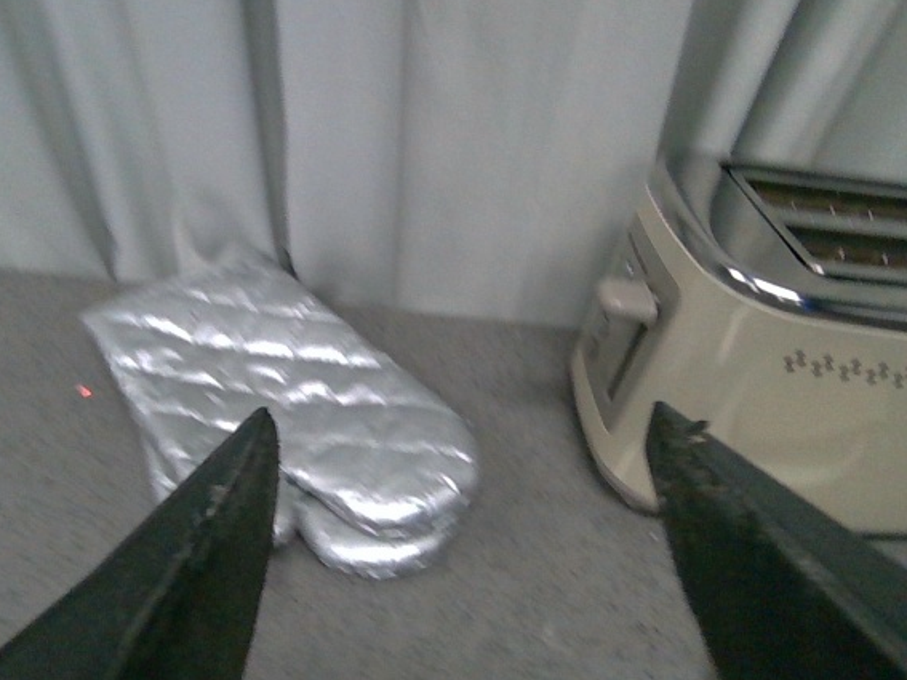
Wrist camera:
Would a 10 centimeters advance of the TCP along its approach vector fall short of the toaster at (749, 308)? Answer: yes
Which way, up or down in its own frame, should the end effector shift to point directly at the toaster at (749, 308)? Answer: down
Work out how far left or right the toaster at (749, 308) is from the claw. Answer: right 161 millimeters
